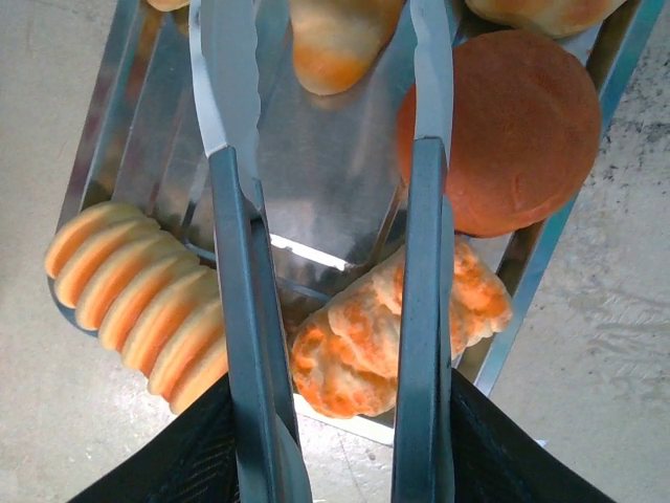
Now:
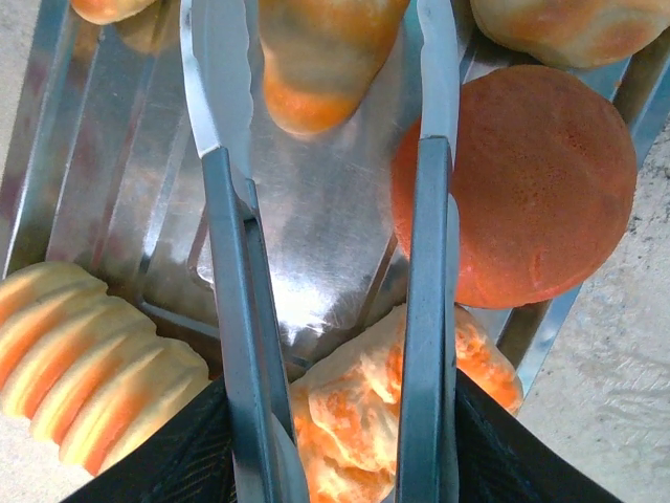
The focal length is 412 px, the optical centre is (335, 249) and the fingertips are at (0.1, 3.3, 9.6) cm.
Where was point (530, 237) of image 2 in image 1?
[509, 161]
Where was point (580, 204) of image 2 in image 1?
[550, 133]
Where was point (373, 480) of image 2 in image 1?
[383, 384]
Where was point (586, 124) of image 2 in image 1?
[553, 70]
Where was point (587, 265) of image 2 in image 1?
[561, 188]
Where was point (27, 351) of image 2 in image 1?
[98, 269]
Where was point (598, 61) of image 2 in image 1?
[567, 28]
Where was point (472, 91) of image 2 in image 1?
[462, 50]
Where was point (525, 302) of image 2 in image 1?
[510, 226]
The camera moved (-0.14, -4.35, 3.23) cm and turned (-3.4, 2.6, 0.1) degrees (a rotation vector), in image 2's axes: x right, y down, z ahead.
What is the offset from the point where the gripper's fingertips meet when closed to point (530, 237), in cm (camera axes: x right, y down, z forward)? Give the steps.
Same point in image 1: (509, 161)
Lens distortion: small
Without the rotation = (509, 161) rotated by (3.4, -2.6, -0.1) degrees = (490, 137)
Disparity in y = 137 - 237 = -100 px
Pixels from centre = 137 - 249 = -112 px
Depth = (focal length · move down - pixels from centre · move ahead) / disparity = (412 · (-4.35) - (-112) · 3.23) / (-100) = (-1792.2 - (-361.76)) / (-100) = -1430.44 / (-100) = 14.3 cm
Right of the camera = (x - centre x) · depth / focal length = (530 - 335) · 14.3 / 412 = 6.8 cm
Down from the camera = (y - centre y) · depth / focal length = (237 - 249) · 14.3 / 412 = -0.4 cm
Offset = (right, down, depth) - fingertips = (6.8, -0.4, 14.3) - (0.1, 3.3, 9.6) = (6.7, -3.7, 4.7) cm
Between the fingers? no
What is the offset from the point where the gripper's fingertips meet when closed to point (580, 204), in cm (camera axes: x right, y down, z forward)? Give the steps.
Same point in image 1: (550, 133)
Lens distortion: small
Without the rotation = (550, 133) rotated by (3.4, -2.6, -0.1) degrees = (530, 109)
Disparity in y = 109 - 204 = -95 px
Pixels from centre = 109 - 249 = -140 px
Depth = (focal length · move down - pixels from centre · move ahead) / disparity = (412 · (-4.35) - (-140) · 3.23) / (-95) = (-1792.2 - (-452.2)) / (-95) = -1340 / (-95) = 14.1 cm
Right of the camera = (x - centre x) · depth / focal length = (580 - 335) · 14.1 / 412 = 8.4 cm
Down from the camera = (y - centre y) · depth / focal length = (204 - 249) · 14.1 / 412 = -1.5 cm
Offset = (right, down, depth) - fingertips = (8.4, -1.5, 14.1) - (0.1, 3.3, 9.6) = (8.3, -4.8, 4.5) cm
Between the fingers? no
